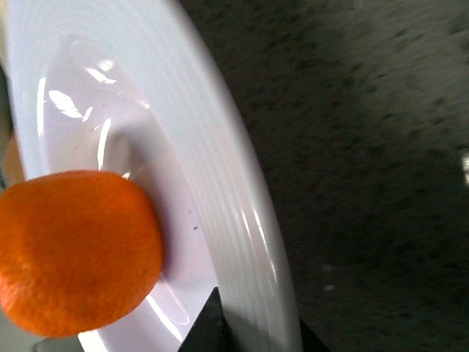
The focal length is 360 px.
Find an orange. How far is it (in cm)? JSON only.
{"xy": [71, 248], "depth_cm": 12.8}
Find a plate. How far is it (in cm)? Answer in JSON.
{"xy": [119, 91], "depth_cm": 13.9}
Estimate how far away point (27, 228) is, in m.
0.124
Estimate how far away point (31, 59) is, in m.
0.152
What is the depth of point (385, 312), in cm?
8.8
